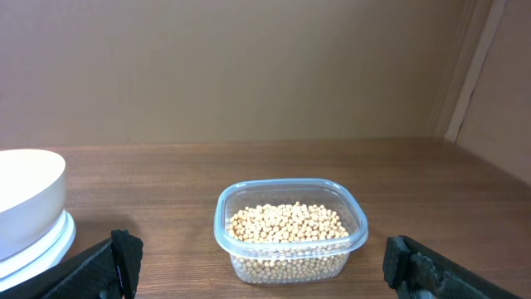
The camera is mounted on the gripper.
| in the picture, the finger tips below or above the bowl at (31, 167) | below |
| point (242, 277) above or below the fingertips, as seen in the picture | below |
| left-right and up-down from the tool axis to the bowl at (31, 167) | left by 30.7 centimeters, down by 9.7 centimeters |
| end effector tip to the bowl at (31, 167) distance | 39.9 centimeters |
